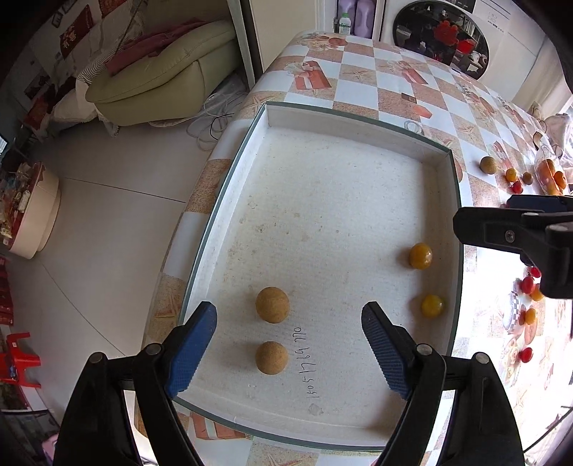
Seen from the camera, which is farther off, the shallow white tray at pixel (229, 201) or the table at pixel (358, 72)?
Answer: The table sits farther back.
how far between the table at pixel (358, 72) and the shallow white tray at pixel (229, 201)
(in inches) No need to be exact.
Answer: About 12in apart.
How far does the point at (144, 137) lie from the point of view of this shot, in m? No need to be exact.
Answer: Roughly 1.06m.
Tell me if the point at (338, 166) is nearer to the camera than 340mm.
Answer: yes
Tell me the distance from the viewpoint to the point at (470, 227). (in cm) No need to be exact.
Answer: I'd say 8cm.
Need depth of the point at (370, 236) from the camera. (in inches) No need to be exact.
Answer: Around 7in.
